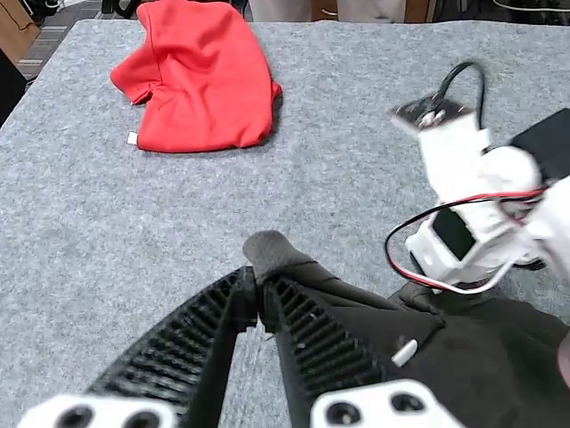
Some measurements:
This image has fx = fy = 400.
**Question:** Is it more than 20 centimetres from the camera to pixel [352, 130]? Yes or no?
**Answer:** yes

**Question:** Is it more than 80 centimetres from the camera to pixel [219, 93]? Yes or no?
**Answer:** no

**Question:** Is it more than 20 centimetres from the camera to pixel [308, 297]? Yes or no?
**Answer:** no

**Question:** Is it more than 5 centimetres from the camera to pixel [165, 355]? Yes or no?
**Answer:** yes

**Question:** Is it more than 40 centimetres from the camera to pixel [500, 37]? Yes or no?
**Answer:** yes

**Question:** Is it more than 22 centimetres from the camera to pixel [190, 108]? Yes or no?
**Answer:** yes

